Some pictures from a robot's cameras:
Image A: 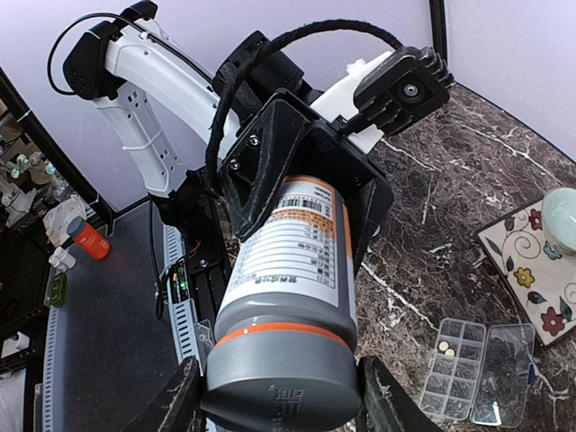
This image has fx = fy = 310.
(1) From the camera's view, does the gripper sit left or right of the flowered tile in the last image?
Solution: left
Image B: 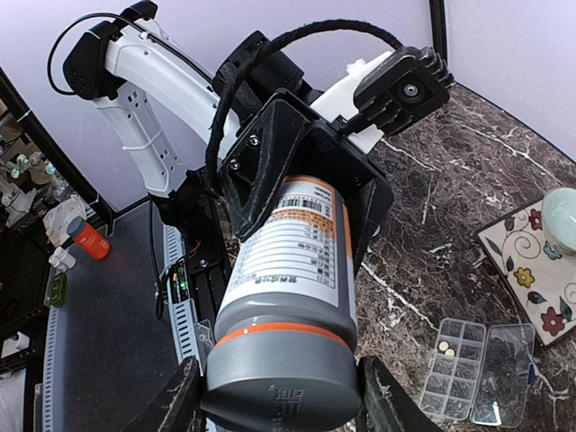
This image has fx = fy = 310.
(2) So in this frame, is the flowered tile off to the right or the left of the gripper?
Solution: right
